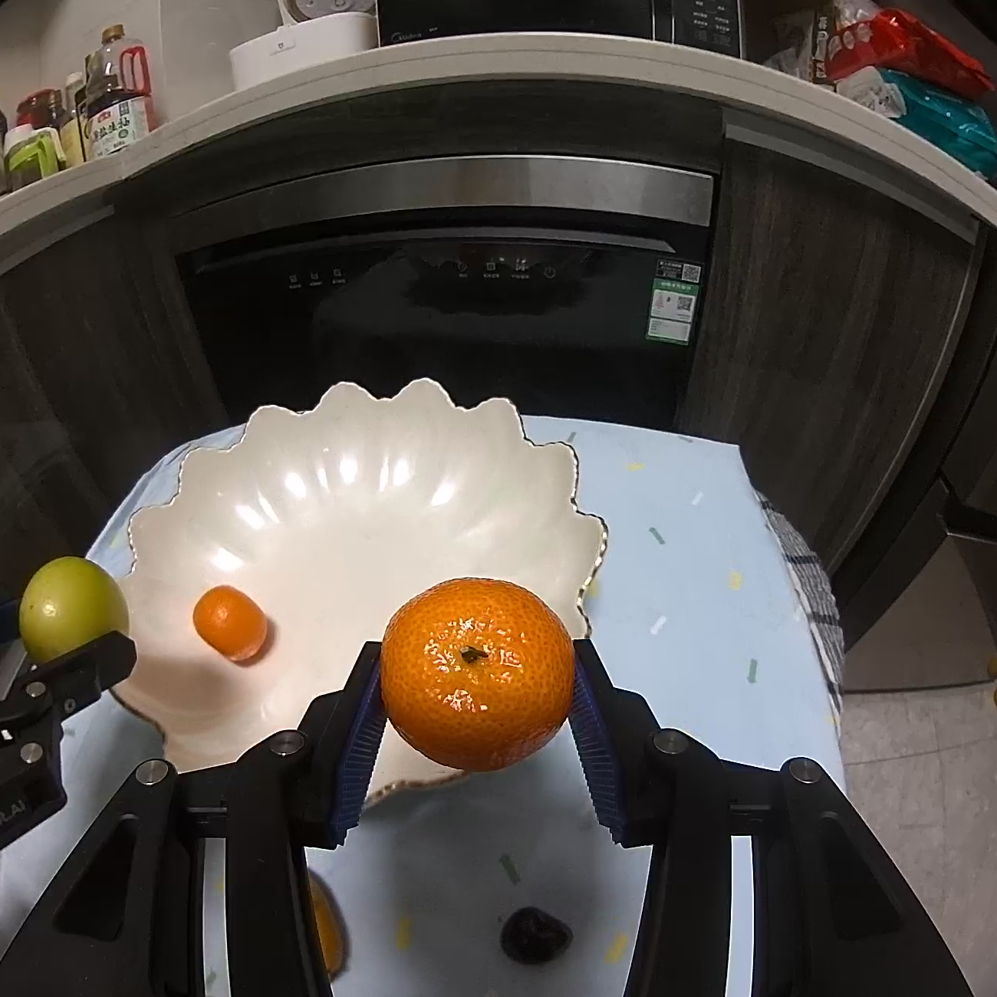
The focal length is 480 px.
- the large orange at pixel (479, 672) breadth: 4.2 centimeters
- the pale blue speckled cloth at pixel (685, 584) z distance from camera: 27.6 centimeters
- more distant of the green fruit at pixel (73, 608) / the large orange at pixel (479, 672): the green fruit
